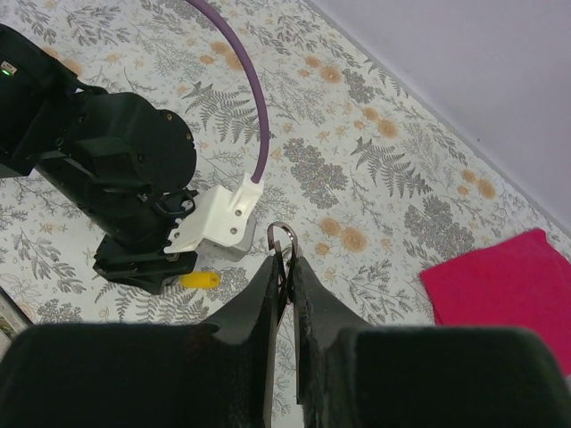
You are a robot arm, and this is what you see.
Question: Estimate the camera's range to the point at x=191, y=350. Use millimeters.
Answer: 33 millimeters

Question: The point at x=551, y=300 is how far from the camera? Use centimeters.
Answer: 54.8 centimeters

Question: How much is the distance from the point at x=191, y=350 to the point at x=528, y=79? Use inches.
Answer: 28.0 inches

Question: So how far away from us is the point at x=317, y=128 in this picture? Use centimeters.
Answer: 59.2 centimeters

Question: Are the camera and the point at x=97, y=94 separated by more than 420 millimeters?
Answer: Nope

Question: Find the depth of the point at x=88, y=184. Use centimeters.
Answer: 26.0 centimeters

